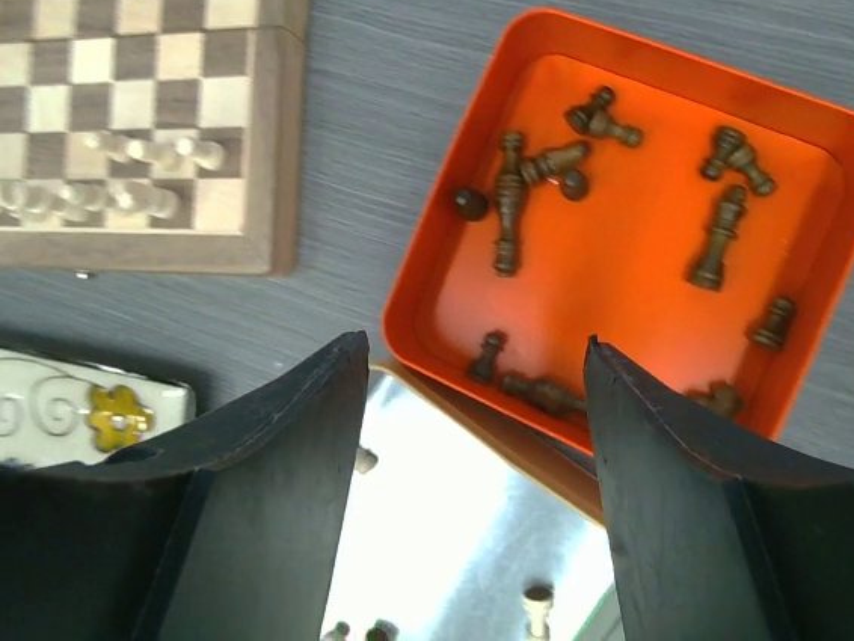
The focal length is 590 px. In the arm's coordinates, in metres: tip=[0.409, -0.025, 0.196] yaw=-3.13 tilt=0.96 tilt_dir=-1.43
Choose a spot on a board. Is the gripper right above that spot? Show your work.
Board: pixel (156, 29)
Spot straight below the gripper: (534, 336)
Error right in the picture ≈ -0.227 m
Error up in the picture ≈ 0.182 m
Picture right, in the arm's axes = (cos(yaw), sin(yaw)) = (cos(-3.13), sin(-3.13)) = (-1.000, -0.012)
Picture up, in the arm's axes = (-sin(yaw), cos(yaw)) = (0.012, -1.000)
Move = error right * picture right + error up * picture up = -0.227 * (-1.000, -0.012) + 0.182 * (0.012, -1.000) = (0.229, -0.179) m
Goal = tip + move = (0.409, -0.025) + (0.229, -0.179) = (0.638, -0.204) m
Distance to move = sqrt(0.229^2 + (-0.179)^2) = 0.291 m
Lined up (within 0.02 m)? 0.291 >= 0.02, so no
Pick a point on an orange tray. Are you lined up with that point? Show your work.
Orange tray: pixel (608, 257)
Spot straight below the gripper: (534, 336)
Error right in the picture ≈ 0.041 m
Error up in the picture ≈ 0.044 m
Picture right, in the arm's axes = (cos(yaw), sin(yaw)) = (cos(-3.13), sin(-3.13)) = (-1.000, -0.012)
Picture up, in the arm's axes = (-sin(yaw), cos(yaw)) = (0.012, -1.000)
Move = error right * picture right + error up * picture up = 0.041 * (-1.000, -0.012) + 0.044 * (0.012, -1.000) = (-0.040, -0.044) m
Goal = tip + move = (0.409, -0.025) + (-0.040, -0.044) = (0.369, -0.069) m
Distance to move = sqrt((-0.040)^2 + (-0.044)^2) = 0.059 m
Lined up (within 0.02 m)? 0.059 >= 0.02, so no
